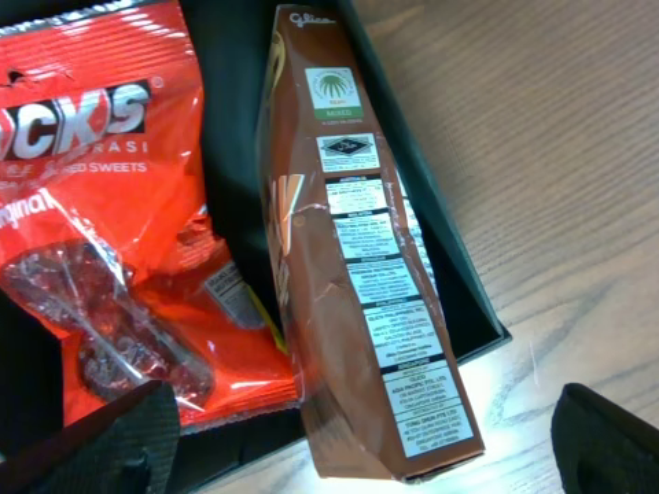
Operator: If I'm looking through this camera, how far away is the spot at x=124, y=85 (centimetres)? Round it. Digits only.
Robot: 15
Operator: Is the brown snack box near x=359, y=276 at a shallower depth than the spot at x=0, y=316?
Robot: yep
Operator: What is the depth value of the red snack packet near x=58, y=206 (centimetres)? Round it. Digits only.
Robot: 15
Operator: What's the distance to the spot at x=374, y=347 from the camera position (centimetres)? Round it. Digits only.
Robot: 11
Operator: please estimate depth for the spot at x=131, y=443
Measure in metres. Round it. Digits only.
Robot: 0.08
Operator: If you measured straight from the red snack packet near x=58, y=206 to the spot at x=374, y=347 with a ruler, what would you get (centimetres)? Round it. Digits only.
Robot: 11
